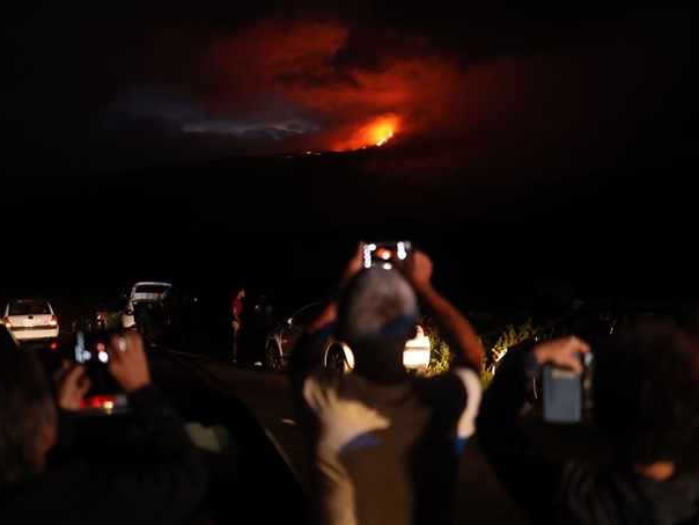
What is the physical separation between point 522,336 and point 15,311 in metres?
18.0

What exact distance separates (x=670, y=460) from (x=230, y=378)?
17.0m

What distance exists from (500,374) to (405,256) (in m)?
0.74

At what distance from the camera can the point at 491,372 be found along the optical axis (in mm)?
15646

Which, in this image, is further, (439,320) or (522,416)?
(522,416)

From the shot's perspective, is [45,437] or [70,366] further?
[70,366]

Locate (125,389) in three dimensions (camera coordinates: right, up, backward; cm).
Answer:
(-59, -34, -259)

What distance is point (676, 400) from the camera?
90.2 inches

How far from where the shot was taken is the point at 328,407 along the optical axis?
288 centimetres

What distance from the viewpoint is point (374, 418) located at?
284 cm

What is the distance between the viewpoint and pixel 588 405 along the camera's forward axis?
264 centimetres

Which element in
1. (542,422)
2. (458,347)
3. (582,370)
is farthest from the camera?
(542,422)

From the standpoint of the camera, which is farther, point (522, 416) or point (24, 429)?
point (522, 416)

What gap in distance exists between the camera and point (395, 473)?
2847 millimetres

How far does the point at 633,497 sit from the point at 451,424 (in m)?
0.67

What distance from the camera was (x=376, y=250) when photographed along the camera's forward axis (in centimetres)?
375

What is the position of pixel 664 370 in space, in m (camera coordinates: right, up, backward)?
(0.74, -0.25, -2.30)

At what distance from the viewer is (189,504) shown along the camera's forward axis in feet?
7.99

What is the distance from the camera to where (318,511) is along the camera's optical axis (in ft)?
9.66

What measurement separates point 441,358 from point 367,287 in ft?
49.5

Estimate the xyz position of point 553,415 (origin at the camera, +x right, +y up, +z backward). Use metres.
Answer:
(0.55, -0.41, -2.65)

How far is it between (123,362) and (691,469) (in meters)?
1.46

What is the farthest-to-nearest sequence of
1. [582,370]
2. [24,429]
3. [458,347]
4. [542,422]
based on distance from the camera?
[542,422], [458,347], [582,370], [24,429]
